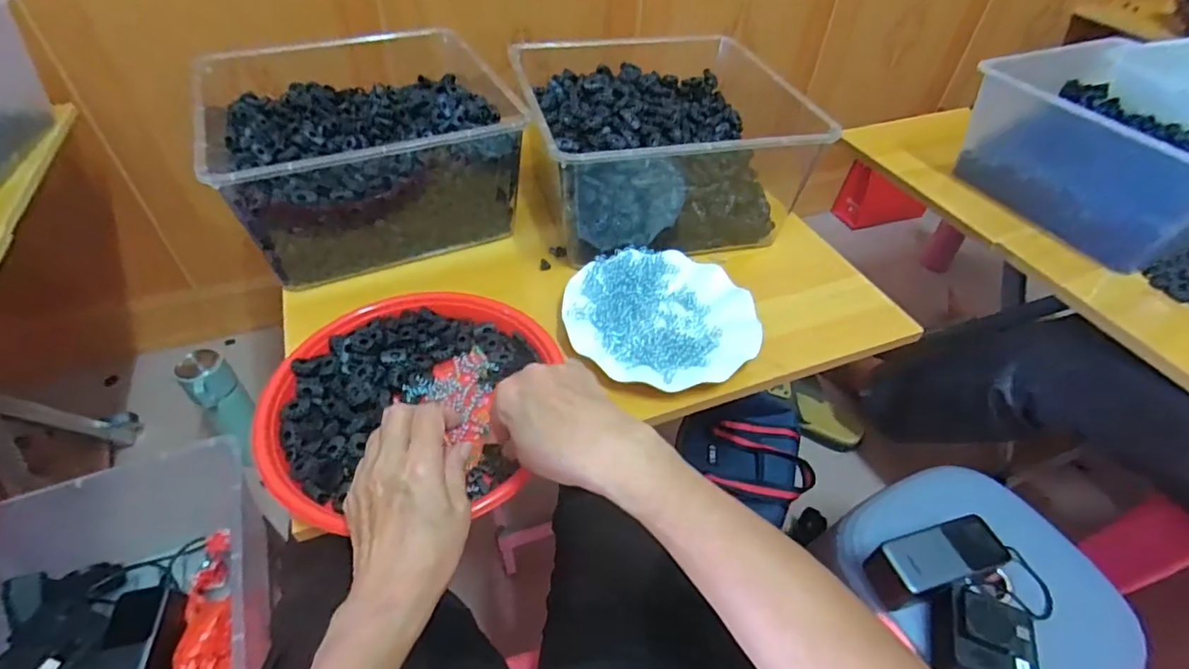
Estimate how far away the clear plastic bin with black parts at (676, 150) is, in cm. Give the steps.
Opposite edges: (538, 127), (840, 127)
Real size ≈ 35.1 cm
Size in the image = 840 - 538 = 302 px
Focal length ≈ 560 px
Depth = focal length * real size / size in the image = 560 * 35.1 / 302 = 65.1 cm
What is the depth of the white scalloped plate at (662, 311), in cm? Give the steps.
Opposite edges: (562, 323), (762, 323)
Real size ≈ 19.5 cm
Size in the image = 762 - 562 = 200 px
Depth = focal length * real size / size in the image = 560 * 19.5 / 200 = 54.6 cm
